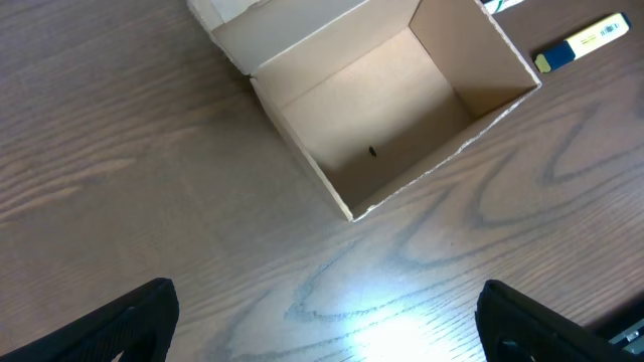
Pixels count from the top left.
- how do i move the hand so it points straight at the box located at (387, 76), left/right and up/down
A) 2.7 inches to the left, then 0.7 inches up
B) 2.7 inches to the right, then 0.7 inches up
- B
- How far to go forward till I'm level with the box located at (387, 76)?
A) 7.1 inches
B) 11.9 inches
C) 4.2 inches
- B
